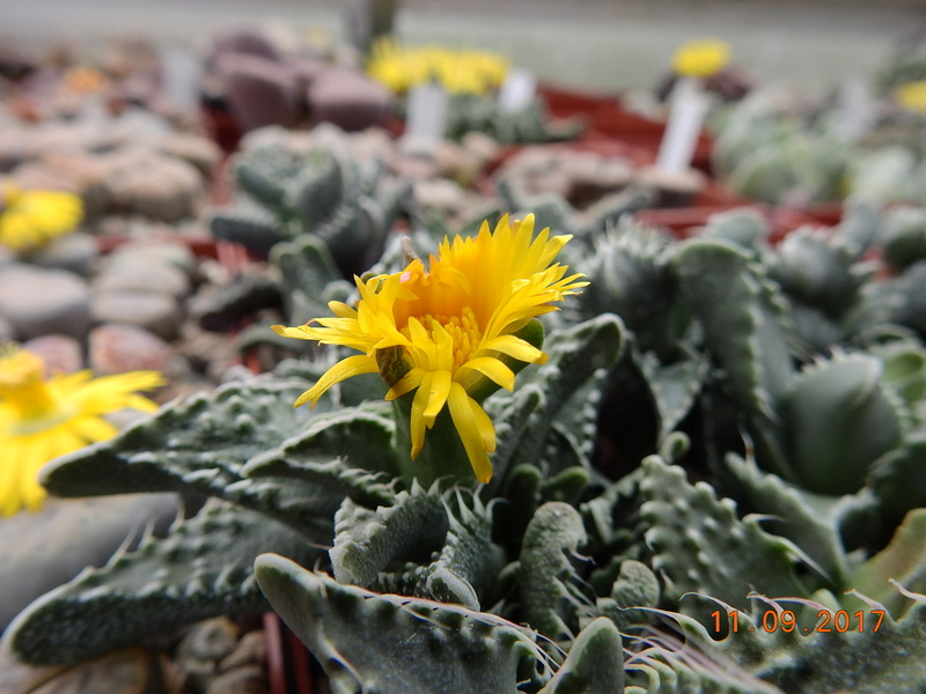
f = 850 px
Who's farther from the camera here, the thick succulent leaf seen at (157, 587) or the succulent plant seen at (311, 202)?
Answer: the succulent plant
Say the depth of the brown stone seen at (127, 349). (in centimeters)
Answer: 17.2 cm
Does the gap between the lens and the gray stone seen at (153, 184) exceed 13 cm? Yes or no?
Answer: yes
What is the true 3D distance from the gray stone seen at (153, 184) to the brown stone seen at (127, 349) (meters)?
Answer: 0.096 m
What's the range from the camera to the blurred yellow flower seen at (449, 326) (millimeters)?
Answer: 87 mm
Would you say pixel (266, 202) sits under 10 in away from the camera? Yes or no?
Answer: yes
